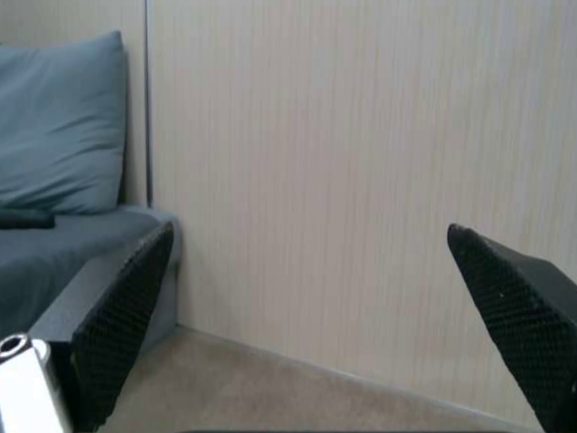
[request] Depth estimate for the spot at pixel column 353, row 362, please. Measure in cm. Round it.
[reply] Relative to the camera, the spot at pixel column 353, row 362 sits at a depth of 82 centimetres.
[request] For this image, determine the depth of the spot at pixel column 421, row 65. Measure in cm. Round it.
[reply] The spot at pixel column 421, row 65 lies at roughly 67 centimetres from the camera.
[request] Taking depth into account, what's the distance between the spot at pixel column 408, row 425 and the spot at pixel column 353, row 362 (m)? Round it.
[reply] A string stretched from the spot at pixel column 408, row 425 to the spot at pixel column 353, row 362 would measure 0.16 metres.
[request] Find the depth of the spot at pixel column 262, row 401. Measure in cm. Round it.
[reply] The spot at pixel column 262, row 401 appears at a camera distance of 73 centimetres.
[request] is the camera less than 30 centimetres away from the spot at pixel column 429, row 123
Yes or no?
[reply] No
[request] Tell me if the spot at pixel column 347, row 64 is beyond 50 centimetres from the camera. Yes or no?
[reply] Yes
